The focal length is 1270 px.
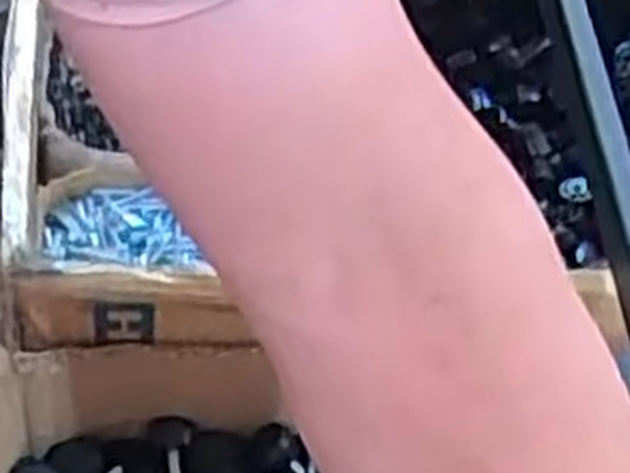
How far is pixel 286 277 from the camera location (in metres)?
0.378

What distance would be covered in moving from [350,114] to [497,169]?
62 mm

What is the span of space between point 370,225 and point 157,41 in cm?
8.3

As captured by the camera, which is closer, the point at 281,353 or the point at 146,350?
the point at 281,353

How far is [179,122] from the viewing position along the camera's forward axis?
1.160ft

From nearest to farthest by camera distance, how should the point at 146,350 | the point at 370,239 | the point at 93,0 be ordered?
the point at 93,0, the point at 370,239, the point at 146,350

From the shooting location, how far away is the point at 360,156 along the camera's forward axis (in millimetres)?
361

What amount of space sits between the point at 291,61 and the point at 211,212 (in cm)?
5.3

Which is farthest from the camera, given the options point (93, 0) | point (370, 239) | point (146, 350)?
point (146, 350)

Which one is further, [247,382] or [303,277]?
[247,382]

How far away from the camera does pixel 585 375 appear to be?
395mm

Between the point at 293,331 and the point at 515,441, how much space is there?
73 millimetres

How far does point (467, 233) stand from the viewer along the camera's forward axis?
0.379 metres

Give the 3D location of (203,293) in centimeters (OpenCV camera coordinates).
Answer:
(-5.8, 2.9, 65.1)

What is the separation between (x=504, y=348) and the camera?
1.259ft

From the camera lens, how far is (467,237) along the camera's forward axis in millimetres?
379

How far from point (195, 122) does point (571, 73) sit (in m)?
0.398

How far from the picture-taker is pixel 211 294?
653 mm

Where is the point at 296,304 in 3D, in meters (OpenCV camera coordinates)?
(-0.006, 0.021, 0.384)

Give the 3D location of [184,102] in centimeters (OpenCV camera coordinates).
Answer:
(-3.6, -3.7, 35.0)

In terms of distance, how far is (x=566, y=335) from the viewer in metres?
0.396

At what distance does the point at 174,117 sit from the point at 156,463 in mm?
389

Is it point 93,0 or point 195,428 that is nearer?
point 93,0
